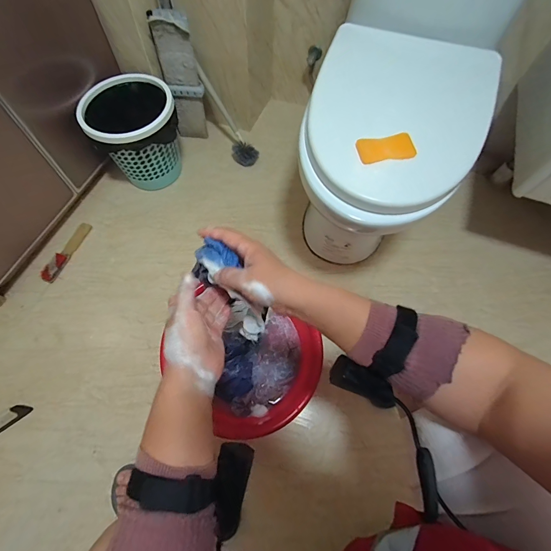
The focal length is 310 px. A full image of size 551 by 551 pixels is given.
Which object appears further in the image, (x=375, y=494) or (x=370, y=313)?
(x=375, y=494)

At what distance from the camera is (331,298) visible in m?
0.341

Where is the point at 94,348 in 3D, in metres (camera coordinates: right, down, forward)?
(-0.496, 0.194, 0.828)

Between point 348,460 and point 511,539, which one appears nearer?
point 511,539

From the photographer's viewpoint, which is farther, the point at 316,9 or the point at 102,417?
the point at 316,9

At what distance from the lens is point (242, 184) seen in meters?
1.057

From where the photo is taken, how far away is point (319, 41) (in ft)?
3.180

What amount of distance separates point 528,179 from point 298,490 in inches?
34.10

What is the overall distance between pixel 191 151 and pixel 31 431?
3.104ft

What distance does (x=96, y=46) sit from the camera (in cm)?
106.3

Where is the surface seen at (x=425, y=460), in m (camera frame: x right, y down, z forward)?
(0.165, 0.204, 0.380)

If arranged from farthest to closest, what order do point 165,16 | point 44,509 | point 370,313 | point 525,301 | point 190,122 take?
point 190,122, point 525,301, point 165,16, point 44,509, point 370,313

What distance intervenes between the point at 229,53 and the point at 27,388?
43.70 inches

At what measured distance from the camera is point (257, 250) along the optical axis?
366 mm

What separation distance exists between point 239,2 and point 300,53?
0.318m

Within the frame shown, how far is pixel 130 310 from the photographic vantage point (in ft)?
2.833

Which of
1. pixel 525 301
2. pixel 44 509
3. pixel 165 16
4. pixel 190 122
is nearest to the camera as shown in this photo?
pixel 44 509

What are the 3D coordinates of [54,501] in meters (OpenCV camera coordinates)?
(-0.487, 0.489, 0.688)

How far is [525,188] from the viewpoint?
731 mm

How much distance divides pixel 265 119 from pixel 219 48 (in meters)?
0.337

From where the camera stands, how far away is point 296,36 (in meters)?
0.978

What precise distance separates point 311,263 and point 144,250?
51.5 cm

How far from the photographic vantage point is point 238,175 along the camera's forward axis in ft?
3.522
